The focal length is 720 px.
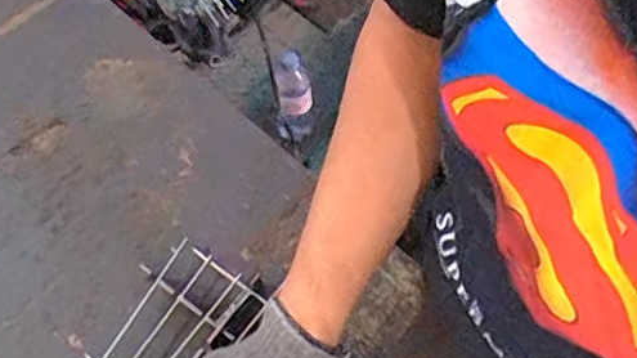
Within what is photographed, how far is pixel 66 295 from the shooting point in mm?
601

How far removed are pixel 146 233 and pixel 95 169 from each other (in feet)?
0.284

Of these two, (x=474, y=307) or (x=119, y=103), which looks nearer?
(x=474, y=307)

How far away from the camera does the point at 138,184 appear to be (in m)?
0.654

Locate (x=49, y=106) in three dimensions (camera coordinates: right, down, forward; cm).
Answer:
(-26.4, -7.1, 70.5)

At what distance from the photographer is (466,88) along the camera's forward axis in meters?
0.329

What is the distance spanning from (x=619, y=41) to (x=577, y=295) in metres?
0.128

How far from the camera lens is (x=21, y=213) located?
642 mm

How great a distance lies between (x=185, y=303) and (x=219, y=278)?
3.4 centimetres

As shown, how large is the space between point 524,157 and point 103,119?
473 mm

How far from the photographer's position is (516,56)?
0.285 meters

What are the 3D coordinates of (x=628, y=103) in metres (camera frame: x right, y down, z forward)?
(0.107, -0.026, 0.250)

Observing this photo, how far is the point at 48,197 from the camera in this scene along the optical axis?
65.1 cm

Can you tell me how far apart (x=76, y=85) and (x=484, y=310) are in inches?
18.87

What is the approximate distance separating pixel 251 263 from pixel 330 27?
90.2cm

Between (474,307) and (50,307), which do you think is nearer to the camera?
(474,307)

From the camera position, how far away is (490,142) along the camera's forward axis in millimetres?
351

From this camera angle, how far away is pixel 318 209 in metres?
0.499

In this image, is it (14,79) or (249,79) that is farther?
(249,79)

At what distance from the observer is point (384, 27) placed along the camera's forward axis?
0.471 m

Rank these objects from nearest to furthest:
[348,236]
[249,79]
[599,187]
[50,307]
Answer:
[599,187] → [348,236] → [50,307] → [249,79]

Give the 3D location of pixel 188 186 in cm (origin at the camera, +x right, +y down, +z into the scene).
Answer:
(-11.7, 0.6, 65.0)

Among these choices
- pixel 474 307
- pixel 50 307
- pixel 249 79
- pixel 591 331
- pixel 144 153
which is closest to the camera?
pixel 591 331
